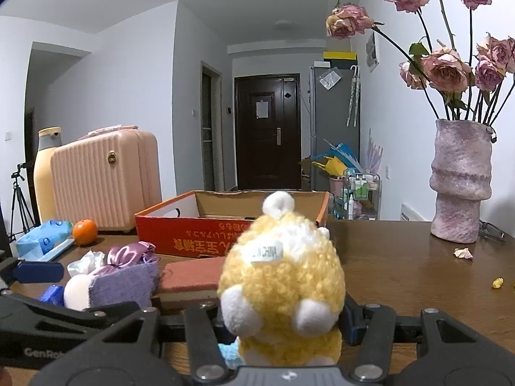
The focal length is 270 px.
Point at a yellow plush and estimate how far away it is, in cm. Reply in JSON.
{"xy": [282, 289], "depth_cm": 9.1}
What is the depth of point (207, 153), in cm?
377.6
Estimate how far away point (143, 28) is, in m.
2.126
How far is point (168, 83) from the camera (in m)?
2.369
